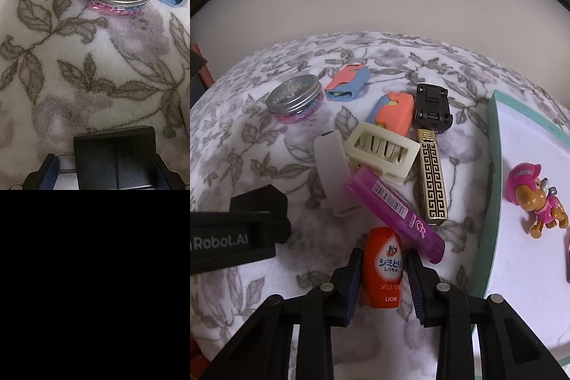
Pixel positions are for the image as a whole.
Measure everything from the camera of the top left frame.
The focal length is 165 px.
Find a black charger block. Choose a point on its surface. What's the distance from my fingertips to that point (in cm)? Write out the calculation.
Where the fingertips would meet: pixel (102, 157), depth ≈ 13.1 cm
Black charger block: pixel (115, 160), depth ≈ 9.9 cm
Forward = object depth - fingertip depth = 9.9 - 13.1 = -3.2 cm
Right of the fingertips ≈ 0.8 cm
Down from the fingertips ≈ -0.6 cm
Total distance = √(forward² + right² + down²) = √((-3.2)² + 0.8² + (-0.6)²) = 3.4 cm
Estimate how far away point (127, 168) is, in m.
0.10
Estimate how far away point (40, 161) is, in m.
0.12
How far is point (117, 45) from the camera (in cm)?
12.8
